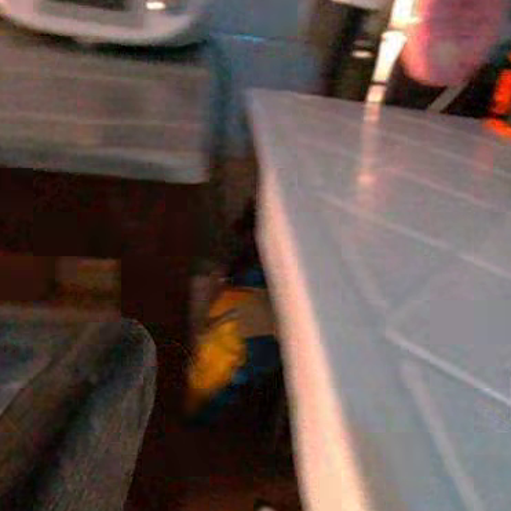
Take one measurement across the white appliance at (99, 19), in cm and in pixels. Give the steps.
True size ≈ 21.9 cm
Endpoints: (11, 19), (203, 19)
Size in pixels = 203 - 11 = 192 px
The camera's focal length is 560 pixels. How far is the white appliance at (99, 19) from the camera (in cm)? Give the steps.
Distance = focal length × true size / size in pixels = 560 × 21.9 / 192 = 63.9 cm
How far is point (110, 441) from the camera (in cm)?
7.9
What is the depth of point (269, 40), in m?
0.944
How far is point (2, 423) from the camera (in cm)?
6.9
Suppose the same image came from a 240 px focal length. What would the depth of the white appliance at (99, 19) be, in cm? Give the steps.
Distance = focal length × true size / size in pixels = 240 × 21.9 / 192 = 27.4 cm
